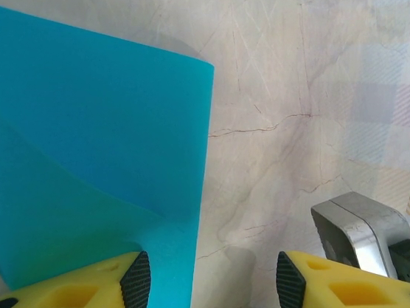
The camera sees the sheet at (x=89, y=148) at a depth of 8 cm.
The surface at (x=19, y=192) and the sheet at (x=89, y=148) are 2 cm apart.
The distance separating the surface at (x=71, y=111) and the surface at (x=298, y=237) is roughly 16 cm.
